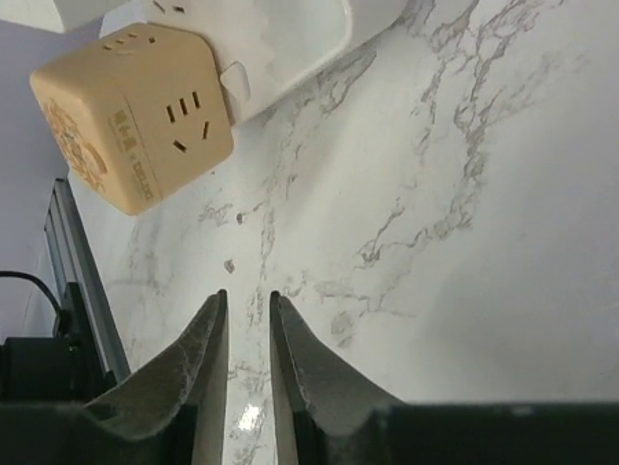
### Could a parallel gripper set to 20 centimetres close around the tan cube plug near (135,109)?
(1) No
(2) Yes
(2) Yes

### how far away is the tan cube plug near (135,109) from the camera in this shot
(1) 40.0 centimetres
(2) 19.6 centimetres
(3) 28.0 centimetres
(2) 19.6 centimetres

